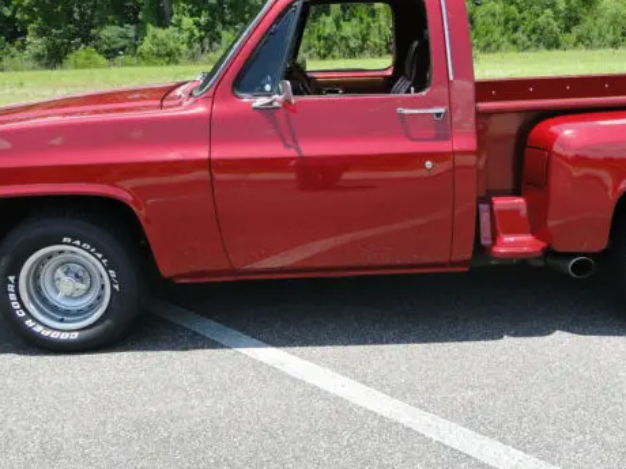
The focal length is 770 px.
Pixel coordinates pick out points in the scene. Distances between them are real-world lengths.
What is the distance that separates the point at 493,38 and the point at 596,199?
38324mm

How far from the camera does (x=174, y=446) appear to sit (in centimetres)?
332

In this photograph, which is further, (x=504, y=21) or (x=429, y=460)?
(x=504, y=21)

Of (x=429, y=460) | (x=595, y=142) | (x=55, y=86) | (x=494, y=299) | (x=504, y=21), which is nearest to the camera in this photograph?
(x=429, y=460)

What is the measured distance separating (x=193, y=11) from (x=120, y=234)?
4687 centimetres

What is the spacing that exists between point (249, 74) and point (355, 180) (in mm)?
793

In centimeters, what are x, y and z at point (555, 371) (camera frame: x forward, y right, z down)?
(388, 123, 70)

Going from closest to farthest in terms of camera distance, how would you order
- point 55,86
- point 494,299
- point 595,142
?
1. point 595,142
2. point 494,299
3. point 55,86

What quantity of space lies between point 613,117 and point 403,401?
1883 mm

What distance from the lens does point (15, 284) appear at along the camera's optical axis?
167 inches

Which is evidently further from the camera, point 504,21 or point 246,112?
point 504,21

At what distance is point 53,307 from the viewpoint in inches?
172

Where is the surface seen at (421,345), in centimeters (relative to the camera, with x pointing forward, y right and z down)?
(425, 60, 62)

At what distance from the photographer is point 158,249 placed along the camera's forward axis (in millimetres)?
4124

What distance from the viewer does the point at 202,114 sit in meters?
3.99

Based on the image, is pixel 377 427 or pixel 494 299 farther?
pixel 494 299

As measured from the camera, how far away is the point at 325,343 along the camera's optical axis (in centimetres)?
434

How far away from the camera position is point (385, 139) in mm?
3984

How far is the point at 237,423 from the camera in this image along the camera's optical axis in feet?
11.5

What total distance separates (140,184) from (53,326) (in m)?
1.01

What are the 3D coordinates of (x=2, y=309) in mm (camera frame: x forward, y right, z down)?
(4279, -1716, 413)

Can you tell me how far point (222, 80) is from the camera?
4.03 metres

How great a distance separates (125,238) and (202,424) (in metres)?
1.27
